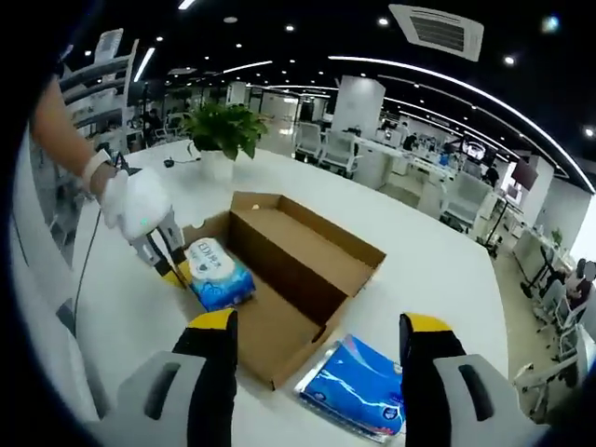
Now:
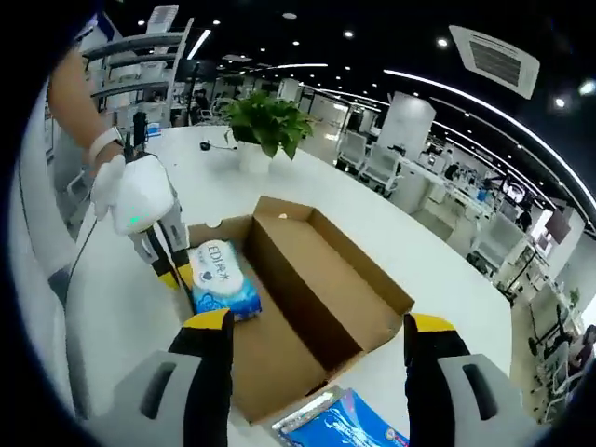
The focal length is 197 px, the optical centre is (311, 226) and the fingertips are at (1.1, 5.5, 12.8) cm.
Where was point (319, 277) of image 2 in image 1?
[300, 249]
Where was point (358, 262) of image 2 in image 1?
[330, 232]
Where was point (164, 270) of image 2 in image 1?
[166, 269]
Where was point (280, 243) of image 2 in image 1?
[260, 228]
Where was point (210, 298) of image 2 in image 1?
[210, 285]
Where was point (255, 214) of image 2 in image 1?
[232, 209]
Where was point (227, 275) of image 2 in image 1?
[220, 263]
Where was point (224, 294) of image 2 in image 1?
[221, 278]
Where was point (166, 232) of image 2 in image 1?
[164, 234]
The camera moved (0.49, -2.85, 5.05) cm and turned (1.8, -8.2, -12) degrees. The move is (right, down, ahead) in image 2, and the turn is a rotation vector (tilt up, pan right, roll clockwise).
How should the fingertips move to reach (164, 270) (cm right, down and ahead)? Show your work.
Same point in image 1: (166, 269)
Lens distortion: large, but it mostly cancels out here
With the camera's turn undone = (166, 269) rotated by (-1.8, 8.2, 12) degrees = (199, 246)
Parallax in x = 199 - 164 = 35 px
Pixels from centre = 199 - 311 = -112 px
Depth = (focal length * move right - pixels from centre * move ahead) / parallax = (197 * 0.49 - (-112) * 5.05) / 35 = (96.53 - (-565.6)) / 35 = 662.13 / 35 = 18.9 cm
Right of the camera ≈ -18.3 cm
Down from the camera ≈ 5.5 cm
Offset = (right, down, depth) - fingertips = (-18.3, 5.5, 18.9) - (1.1, 5.5, 12.8) = (-19.4, 0.0, 6.1) cm
Is that point where the fingertips would close? no
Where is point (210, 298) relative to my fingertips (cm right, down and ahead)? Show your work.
Same point in image 1: (210, 285)
Lens distortion: too large to triangulate
Depth by eye ≈ 22.9 cm
Right of the camera ≈ -13.7 cm
Down from the camera ≈ 9.8 cm
Offset = (right, down, depth) - fingertips = (-13.7, 9.8, 22.9) - (1.1, 5.5, 12.8) = (-14.8, 4.3, 10.1) cm
Is that point where the fingertips would close? no
